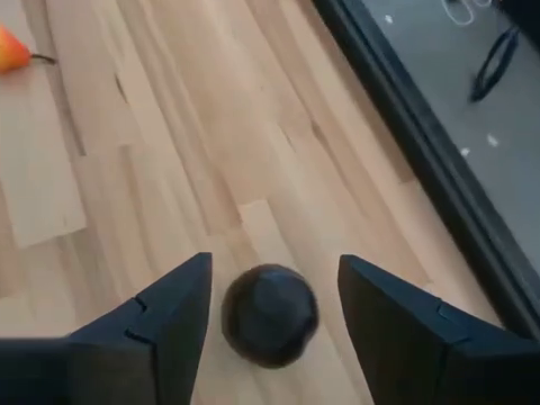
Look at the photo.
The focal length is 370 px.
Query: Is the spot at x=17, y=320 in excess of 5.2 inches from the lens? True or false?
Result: True.
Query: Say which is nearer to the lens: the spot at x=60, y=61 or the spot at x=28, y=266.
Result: Looks like the spot at x=28, y=266.
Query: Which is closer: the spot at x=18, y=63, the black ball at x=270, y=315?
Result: The black ball at x=270, y=315 is nearer the lens.
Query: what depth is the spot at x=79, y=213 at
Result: Approximately 9.0 inches.
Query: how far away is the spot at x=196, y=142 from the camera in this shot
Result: I'd say 10.6 inches.
